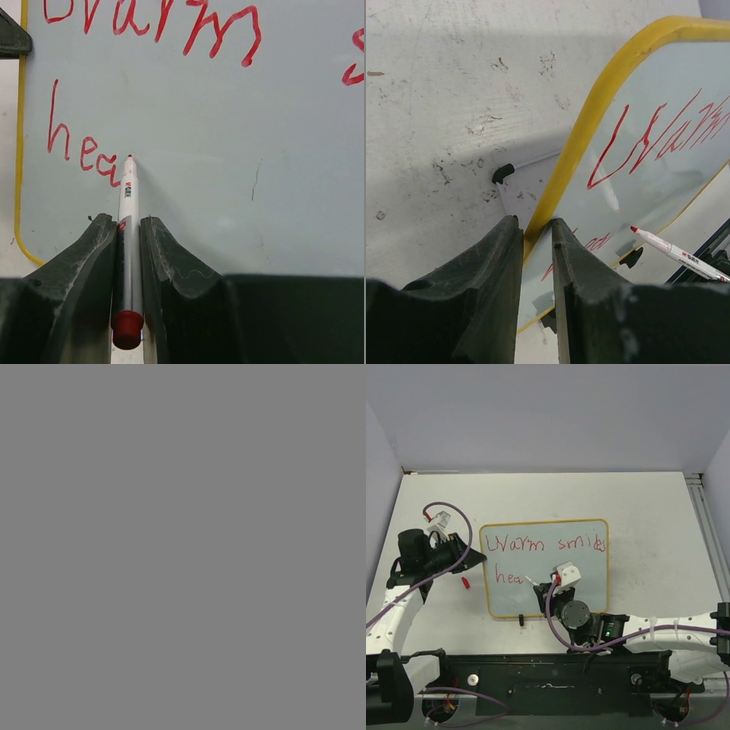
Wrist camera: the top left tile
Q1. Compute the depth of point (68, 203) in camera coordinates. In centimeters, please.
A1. Around 25.3 centimeters.

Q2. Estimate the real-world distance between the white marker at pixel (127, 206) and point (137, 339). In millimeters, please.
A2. Around 72 millimeters.

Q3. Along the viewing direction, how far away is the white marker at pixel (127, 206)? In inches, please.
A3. Around 6.0 inches.

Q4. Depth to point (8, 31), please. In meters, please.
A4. Around 0.218 meters.

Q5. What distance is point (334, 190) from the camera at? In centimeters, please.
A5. Around 17.8 centimeters.

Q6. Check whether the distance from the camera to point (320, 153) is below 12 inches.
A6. Yes.

